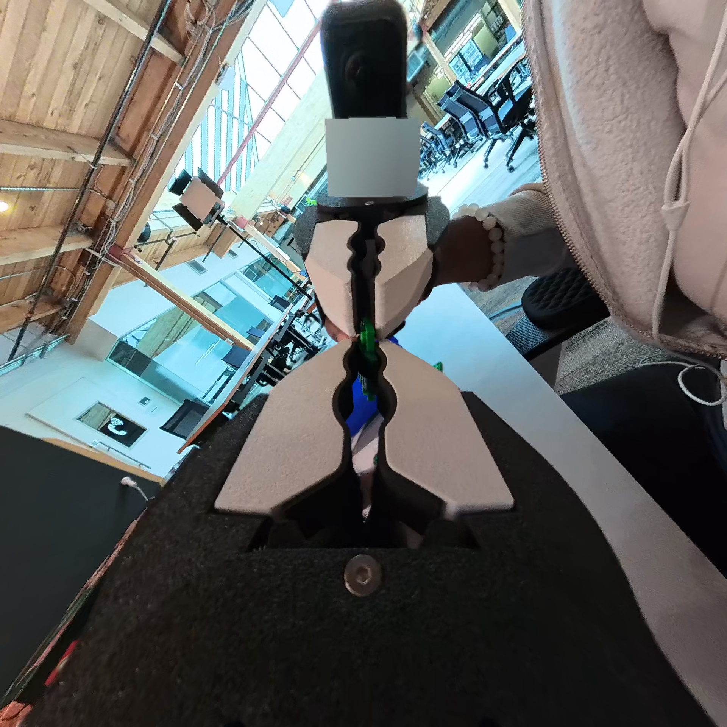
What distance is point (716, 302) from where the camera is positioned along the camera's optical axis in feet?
0.48

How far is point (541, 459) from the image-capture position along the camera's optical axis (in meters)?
0.07

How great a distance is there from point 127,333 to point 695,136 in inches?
246.88

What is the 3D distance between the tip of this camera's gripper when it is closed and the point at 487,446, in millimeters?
80

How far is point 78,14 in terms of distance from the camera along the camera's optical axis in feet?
7.87

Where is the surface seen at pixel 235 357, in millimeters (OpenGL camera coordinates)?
(-1700, 83, -4056)

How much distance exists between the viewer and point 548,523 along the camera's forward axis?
0.06m

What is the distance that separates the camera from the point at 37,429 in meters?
3.91

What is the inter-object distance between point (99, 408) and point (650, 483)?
6.09 meters

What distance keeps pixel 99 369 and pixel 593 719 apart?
21.527 feet

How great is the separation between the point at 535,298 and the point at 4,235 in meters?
5.01

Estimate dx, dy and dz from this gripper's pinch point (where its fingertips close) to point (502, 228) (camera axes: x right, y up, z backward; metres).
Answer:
(0.120, 0.108, -0.119)

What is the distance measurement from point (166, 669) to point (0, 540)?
0.49 metres

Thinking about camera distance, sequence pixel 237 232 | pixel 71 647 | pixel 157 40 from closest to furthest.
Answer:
pixel 71 647 → pixel 237 232 → pixel 157 40

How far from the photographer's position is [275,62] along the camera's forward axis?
4.59 meters

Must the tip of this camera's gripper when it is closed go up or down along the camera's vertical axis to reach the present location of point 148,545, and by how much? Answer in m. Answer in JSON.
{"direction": "down", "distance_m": 0.043}

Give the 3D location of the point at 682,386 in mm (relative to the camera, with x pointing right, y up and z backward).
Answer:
(297, -22, -284)

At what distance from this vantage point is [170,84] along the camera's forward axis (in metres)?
3.26

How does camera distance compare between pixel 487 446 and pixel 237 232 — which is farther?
pixel 237 232

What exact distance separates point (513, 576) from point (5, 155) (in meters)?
4.52

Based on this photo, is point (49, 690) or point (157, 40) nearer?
point (49, 690)

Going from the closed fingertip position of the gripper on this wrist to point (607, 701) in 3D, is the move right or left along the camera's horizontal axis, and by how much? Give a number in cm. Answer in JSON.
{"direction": "right", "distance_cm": 3.0}

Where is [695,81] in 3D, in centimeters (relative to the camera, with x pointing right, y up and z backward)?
(12.7, 10.8, -11.7)

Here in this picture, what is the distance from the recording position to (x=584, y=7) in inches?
4.97

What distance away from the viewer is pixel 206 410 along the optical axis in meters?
3.38

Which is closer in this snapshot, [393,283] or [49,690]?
[49,690]

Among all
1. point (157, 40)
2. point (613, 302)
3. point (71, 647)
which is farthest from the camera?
point (157, 40)
